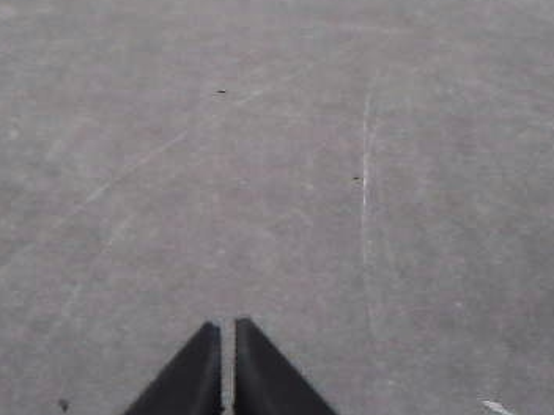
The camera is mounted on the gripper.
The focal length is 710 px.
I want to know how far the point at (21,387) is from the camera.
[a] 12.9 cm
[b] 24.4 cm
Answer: b
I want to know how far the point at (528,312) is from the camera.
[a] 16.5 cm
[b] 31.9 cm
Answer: b
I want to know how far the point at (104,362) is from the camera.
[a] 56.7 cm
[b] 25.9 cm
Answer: b
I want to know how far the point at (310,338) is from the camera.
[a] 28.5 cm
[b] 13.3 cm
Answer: a
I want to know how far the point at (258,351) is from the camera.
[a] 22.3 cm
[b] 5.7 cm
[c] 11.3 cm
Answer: c
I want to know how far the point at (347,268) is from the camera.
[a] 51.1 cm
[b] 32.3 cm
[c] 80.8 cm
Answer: b
